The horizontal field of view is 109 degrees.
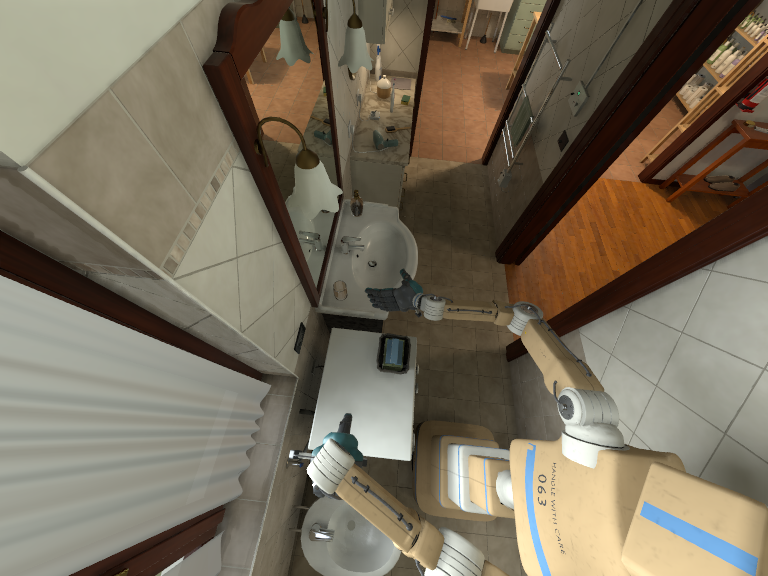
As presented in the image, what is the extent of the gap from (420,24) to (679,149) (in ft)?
9.923

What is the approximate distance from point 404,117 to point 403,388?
215.5 centimetres

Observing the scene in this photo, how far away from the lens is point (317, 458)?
0.545 metres

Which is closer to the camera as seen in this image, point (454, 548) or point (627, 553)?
point (627, 553)

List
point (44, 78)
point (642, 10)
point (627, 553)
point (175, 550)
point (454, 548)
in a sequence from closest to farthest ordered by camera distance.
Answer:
1. point (44, 78)
2. point (627, 553)
3. point (454, 548)
4. point (175, 550)
5. point (642, 10)

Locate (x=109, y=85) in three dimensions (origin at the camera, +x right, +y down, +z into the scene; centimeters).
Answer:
(-34.6, -25.5, 34.5)

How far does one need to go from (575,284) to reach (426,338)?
1.574 meters

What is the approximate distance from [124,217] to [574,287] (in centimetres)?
310.1

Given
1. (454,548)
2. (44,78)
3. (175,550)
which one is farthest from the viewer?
(175,550)

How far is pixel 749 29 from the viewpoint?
3400 millimetres

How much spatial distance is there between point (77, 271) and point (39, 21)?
37.0cm

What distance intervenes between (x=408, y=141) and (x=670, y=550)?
7.690ft

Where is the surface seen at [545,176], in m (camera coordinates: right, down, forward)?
(1.182, -0.816, 2.004)

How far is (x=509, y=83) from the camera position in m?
4.102

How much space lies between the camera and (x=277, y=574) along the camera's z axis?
4.500 feet

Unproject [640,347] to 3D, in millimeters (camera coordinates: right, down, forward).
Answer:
(1060, 246, 1131)

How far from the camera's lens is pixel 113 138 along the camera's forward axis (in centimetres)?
35.5

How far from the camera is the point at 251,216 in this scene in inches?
28.54

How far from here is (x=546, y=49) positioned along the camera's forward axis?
2.203 metres

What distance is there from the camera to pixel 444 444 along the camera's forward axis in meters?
1.521

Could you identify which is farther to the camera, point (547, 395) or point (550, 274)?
point (550, 274)

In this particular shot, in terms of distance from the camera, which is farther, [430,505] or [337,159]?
[430,505]

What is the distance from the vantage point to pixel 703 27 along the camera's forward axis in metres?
1.106
